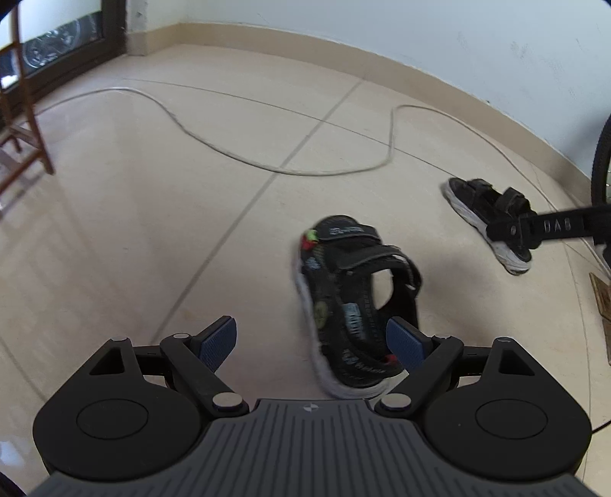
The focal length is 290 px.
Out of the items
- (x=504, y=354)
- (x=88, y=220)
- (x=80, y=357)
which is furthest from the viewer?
(x=88, y=220)

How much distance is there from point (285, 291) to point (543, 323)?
384 mm

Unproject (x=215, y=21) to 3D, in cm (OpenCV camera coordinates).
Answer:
(-34.5, -83.4, 74.6)

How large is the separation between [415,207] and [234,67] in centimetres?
64.3

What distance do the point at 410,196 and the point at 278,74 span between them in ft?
1.717

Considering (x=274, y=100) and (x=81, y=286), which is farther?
(x=274, y=100)

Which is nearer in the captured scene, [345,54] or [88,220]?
[88,220]

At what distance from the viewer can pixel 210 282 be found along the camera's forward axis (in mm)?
278

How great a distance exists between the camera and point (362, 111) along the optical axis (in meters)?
0.596

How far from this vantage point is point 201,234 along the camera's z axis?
31.2 cm

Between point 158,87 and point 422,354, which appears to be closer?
point 422,354

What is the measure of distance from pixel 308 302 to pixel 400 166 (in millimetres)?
322

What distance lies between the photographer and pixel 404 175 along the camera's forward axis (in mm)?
458

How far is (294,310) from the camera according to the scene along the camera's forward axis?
0.278m

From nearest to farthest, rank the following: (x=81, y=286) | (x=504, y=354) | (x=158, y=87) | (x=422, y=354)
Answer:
(x=504, y=354) → (x=422, y=354) → (x=81, y=286) → (x=158, y=87)

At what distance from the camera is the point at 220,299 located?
270mm

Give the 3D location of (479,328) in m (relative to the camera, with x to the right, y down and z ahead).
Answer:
(0.205, 0.094, 0.297)

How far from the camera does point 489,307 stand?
12.54 inches

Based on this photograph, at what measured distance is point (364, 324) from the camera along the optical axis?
0.689 feet

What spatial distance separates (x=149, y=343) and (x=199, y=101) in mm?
498

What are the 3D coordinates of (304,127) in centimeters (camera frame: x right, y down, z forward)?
(-1.3, -22.9, 49.7)

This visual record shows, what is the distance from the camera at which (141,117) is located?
450mm

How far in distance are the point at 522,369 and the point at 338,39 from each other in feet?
3.097
